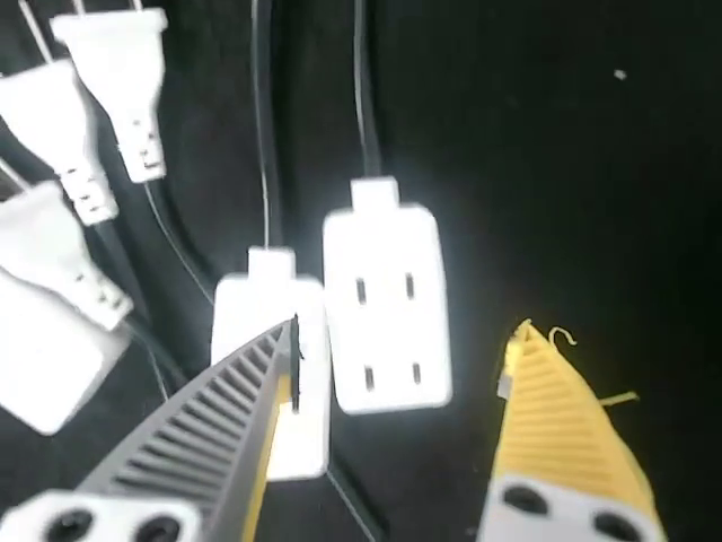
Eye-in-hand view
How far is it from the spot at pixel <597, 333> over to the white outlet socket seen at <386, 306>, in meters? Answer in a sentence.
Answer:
The 3D distance between the spot at pixel <597, 333> and the white outlet socket seen at <386, 306> comes to 0.063 m.
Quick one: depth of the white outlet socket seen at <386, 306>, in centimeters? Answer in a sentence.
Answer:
The white outlet socket seen at <386, 306> lies at roughly 12.1 cm from the camera.
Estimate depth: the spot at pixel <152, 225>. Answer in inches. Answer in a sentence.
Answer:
The spot at pixel <152, 225> sits 5.6 in from the camera.
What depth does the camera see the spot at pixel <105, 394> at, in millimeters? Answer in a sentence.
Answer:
The estimated depth of the spot at pixel <105, 394> from the camera is 153 mm.
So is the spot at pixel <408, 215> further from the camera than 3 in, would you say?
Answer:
Yes
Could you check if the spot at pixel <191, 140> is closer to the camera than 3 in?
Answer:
No
